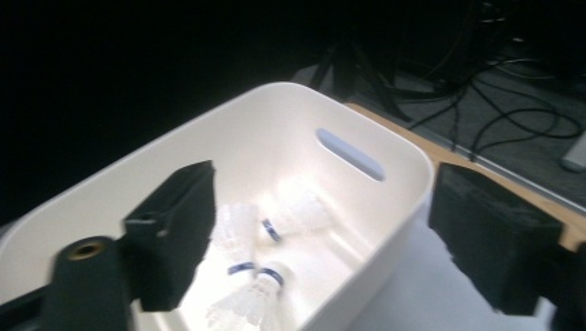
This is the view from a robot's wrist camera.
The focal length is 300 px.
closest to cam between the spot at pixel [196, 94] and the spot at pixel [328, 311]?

It's the spot at pixel [328, 311].

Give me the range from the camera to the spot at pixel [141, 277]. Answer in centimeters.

Its depth is about 6.6cm.

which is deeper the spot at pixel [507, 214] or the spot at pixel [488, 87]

I'd go with the spot at pixel [488, 87].

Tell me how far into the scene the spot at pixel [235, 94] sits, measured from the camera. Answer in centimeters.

I'd say 132.7cm.

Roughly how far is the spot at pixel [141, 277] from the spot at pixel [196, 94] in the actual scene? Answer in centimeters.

They're about 122.4cm apart.

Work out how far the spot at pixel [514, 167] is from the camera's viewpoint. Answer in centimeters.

The spot at pixel [514, 167] sits about 115.9cm away.

